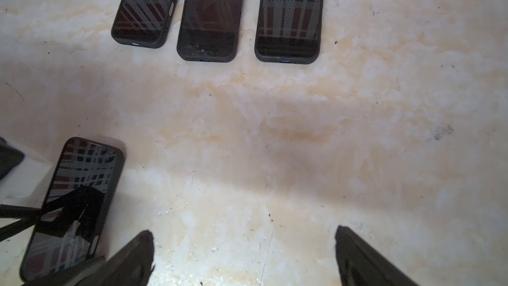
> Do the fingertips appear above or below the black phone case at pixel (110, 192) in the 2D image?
below
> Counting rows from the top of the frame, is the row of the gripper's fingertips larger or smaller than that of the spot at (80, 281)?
smaller
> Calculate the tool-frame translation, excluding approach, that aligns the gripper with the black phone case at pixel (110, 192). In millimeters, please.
left 149 mm; down 57 mm
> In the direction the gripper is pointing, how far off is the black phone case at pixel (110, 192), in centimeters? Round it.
10 cm
